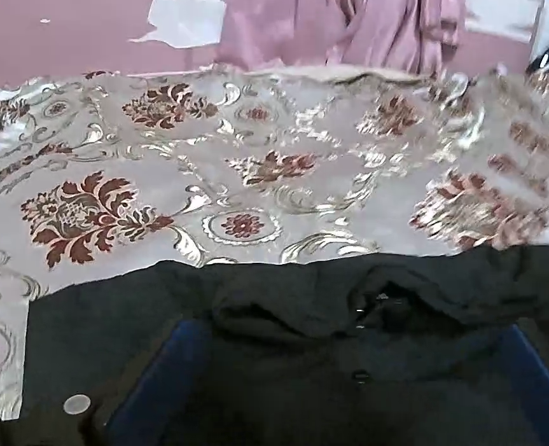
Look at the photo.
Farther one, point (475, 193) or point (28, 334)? point (475, 193)
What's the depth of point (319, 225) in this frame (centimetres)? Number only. 42.1
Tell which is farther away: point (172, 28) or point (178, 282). point (172, 28)
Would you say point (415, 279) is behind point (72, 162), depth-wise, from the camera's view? no
